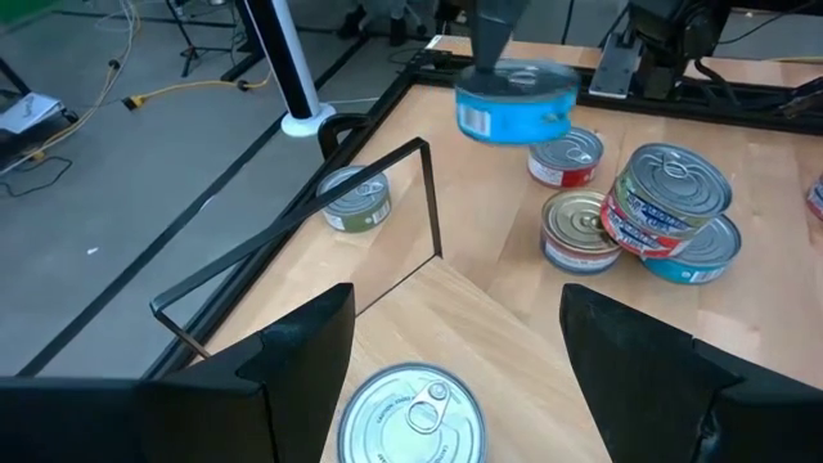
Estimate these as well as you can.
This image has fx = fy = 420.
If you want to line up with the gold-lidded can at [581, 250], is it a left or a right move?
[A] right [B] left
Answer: A
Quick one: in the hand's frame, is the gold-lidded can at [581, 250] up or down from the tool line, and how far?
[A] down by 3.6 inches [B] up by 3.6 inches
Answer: A
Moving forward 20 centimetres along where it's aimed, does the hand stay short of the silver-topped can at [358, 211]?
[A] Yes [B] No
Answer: A
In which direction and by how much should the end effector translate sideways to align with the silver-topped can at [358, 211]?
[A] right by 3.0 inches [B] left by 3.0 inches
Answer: B
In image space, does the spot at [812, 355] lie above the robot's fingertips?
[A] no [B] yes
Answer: A
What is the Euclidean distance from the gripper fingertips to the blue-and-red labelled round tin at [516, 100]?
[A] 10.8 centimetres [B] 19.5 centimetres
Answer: B
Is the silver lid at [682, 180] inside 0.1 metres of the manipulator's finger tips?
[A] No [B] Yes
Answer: A
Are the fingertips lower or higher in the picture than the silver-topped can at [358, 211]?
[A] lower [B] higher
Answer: A
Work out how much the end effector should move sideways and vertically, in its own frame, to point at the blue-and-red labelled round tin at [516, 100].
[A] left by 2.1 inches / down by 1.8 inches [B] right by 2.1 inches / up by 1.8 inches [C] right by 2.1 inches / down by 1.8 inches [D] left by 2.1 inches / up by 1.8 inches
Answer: B
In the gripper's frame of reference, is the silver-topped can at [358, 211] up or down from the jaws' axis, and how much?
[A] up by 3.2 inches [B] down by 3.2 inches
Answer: B
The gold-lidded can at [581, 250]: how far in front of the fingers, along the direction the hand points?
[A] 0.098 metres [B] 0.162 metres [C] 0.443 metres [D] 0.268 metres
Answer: D
